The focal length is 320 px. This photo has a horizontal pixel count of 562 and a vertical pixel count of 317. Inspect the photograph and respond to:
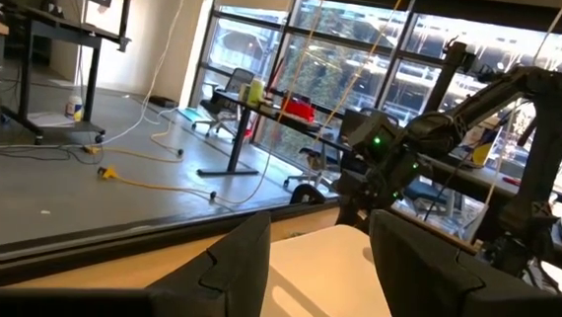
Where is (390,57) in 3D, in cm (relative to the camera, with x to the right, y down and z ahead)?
(114.7, -104.6, 332.2)

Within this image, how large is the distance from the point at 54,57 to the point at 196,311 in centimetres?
490.8

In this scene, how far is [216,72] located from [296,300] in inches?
171.46

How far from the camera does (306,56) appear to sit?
12.421 ft

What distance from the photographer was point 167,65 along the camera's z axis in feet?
14.27

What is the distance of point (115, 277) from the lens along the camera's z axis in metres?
0.34

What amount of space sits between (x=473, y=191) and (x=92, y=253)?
1.08m

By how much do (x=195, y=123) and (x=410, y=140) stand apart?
3775mm

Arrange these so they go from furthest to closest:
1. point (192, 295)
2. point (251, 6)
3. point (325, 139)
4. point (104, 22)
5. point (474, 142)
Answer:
point (251, 6) > point (104, 22) > point (325, 139) > point (474, 142) > point (192, 295)

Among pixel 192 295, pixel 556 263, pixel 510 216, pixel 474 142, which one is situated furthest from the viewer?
pixel 474 142

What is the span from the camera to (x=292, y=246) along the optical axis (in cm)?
37.5

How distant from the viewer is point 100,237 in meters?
0.37

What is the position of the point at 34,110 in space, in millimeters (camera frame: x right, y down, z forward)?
(-2118, -413, 2767)

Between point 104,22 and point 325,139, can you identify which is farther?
point 104,22

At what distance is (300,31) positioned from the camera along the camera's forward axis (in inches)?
151.32

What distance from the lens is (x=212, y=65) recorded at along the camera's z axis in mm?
4448

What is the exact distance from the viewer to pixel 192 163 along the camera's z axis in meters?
3.02

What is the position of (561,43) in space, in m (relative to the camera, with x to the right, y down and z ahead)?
(2.223, -0.906, 2.483)

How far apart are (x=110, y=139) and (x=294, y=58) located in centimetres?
221.1

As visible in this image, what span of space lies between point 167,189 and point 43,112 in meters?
1.40

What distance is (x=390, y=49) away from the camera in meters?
3.32

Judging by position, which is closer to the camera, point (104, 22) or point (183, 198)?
point (183, 198)

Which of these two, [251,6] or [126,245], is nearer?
[126,245]
